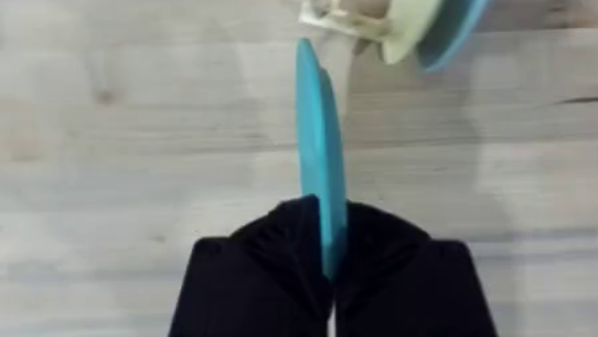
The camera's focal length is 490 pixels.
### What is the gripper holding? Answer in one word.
Plate

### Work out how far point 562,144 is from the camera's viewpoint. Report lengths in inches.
Depth: 15.7 inches.

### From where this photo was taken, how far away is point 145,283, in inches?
Maybe 17.8 inches.

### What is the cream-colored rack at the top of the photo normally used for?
Holding dishes upright

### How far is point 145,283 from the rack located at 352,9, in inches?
Roughly 11.9 inches in a straight line.

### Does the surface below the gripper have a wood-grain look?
Yes, the pale surface has a visible wood grain.

